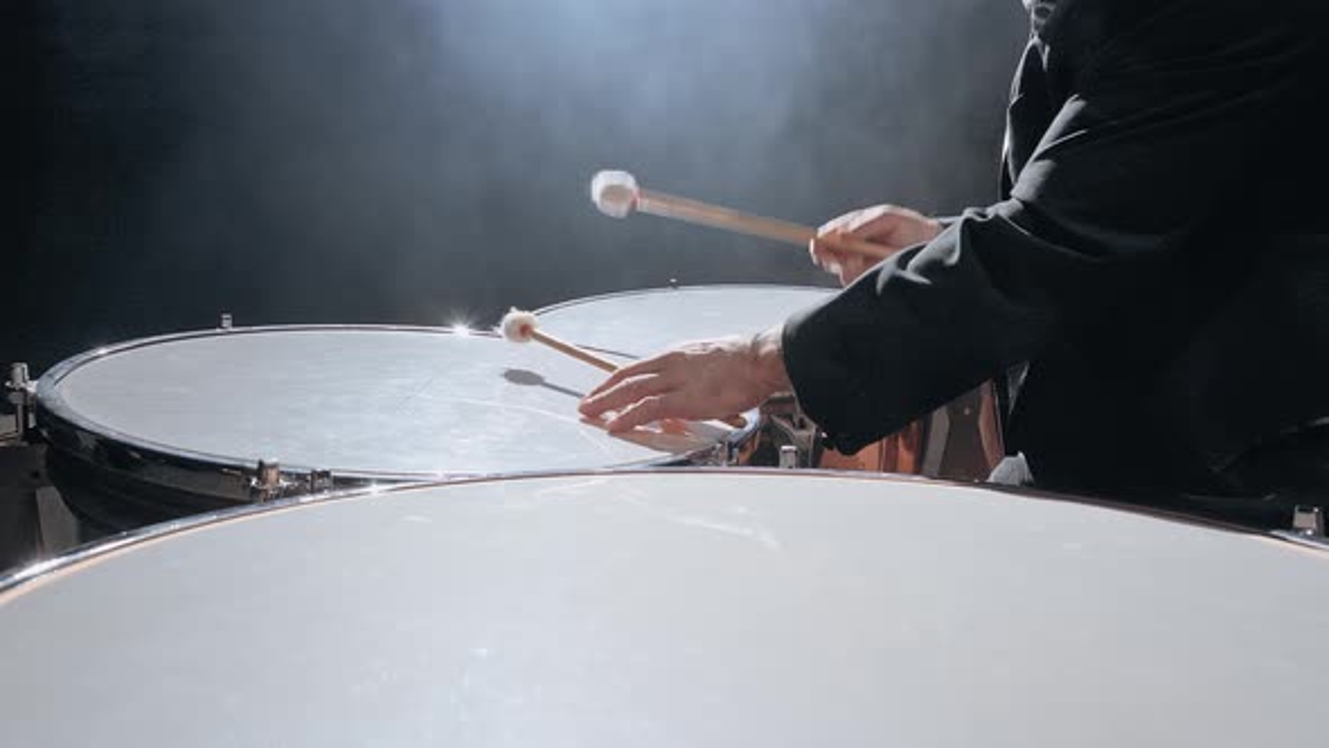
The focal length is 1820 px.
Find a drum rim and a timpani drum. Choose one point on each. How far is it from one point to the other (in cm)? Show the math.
Drum rim: pixel (197, 460), depth ≈ 141.0 cm
Timpani drum: pixel (320, 415), depth ≈ 158.8 cm
Gap across the image ≈ 7.0 cm
Depth gap = 158.8 - 141.0 = 17.8 cm
Distance = √(gap across the image² + depth gap²) = √(7.0² + 17.8²) = 19.1 cm
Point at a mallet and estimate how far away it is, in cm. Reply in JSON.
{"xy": [699, 212], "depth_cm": 182.1}
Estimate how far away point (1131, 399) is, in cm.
135.1
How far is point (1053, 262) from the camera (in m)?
1.28
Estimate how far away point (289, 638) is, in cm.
99.9
